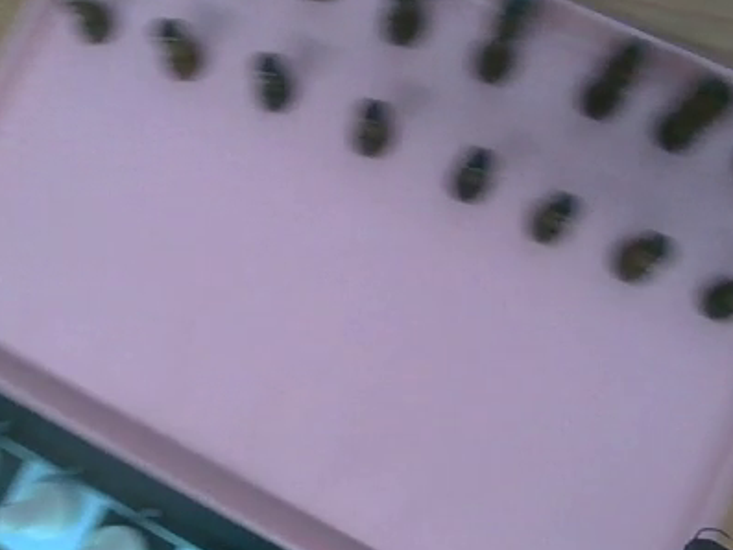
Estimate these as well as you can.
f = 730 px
**Question:** Give me the range from the camera to the spot at x=619, y=322.
a: 53.9 cm
b: 13.1 cm
c: 26.5 cm
d: 109.5 cm
**Answer:** c

**Question:** I want to know how far the tray at pixel x=333, y=353 is from the camera.
a: 26.4 cm
b: 49.4 cm
c: 92.2 cm
**Answer:** a

**Question:** What's the distance from my viewpoint to the spot at x=163, y=264?
a: 15.3 cm
b: 27.1 cm
c: 84.8 cm
d: 48.0 cm
**Answer:** b

**Question:** I need to know: is the spot at x=216, y=316 over 37 cm from the camera?
a: Yes
b: No
**Answer:** b

**Question:** How far into the scene is the spot at x=355, y=26, counting from the camera?
a: 62.9 cm
b: 28.7 cm
**Answer:** b

**Question:** Work out how far the spot at x=80, y=418 is from the camera's viewpoint.
a: 25.3 cm
b: 12.3 cm
c: 52.0 cm
**Answer:** a

